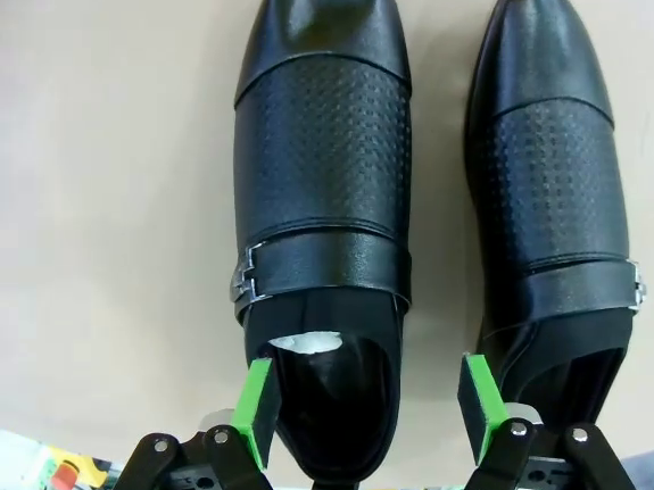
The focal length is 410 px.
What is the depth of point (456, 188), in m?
0.227
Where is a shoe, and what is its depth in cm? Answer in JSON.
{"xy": [320, 288], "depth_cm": 15.0}
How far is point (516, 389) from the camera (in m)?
0.175
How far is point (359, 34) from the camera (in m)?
0.159
